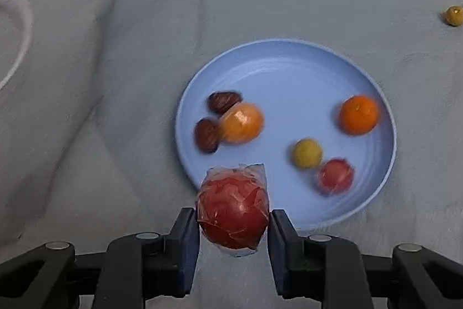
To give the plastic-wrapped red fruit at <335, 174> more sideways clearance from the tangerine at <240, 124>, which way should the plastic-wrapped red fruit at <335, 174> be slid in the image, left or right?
right

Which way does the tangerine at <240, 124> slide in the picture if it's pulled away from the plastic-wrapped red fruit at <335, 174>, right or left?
left

